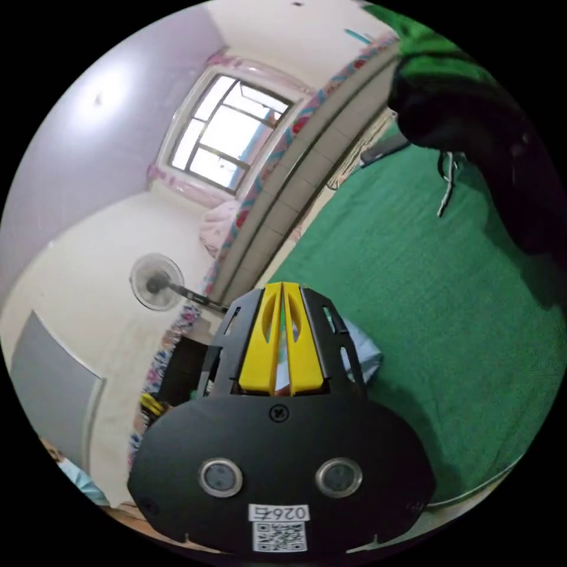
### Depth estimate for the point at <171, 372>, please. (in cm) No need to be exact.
130

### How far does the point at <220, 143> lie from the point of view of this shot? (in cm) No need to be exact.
236

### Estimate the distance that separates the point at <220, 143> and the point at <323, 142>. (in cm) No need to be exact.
267

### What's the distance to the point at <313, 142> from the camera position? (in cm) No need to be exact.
98

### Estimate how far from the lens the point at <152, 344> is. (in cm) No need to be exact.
140

